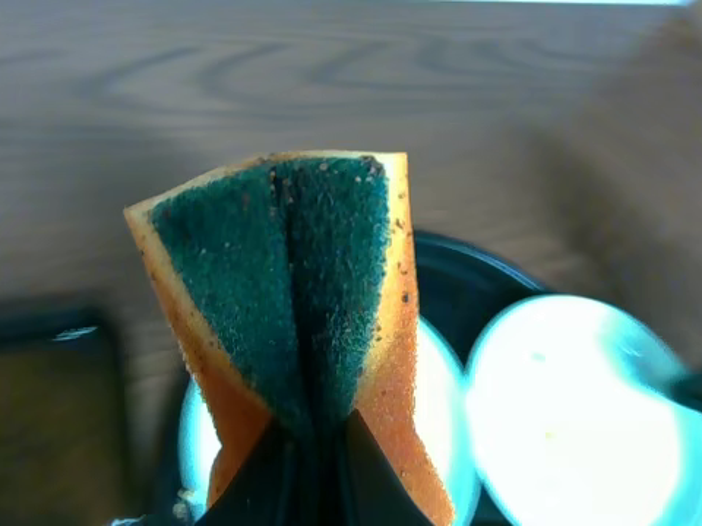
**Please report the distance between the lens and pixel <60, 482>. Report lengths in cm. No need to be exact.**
I'd say 24 centimetres.

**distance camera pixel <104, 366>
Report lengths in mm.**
About 272 millimetres from the camera.

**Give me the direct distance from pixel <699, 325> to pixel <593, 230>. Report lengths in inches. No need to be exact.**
Best guess: 5 inches.

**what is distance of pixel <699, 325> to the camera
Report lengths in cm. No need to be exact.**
48 centimetres, roughly.

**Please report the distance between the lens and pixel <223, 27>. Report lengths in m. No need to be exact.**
0.42 metres, roughly.

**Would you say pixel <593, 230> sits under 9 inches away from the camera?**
nope

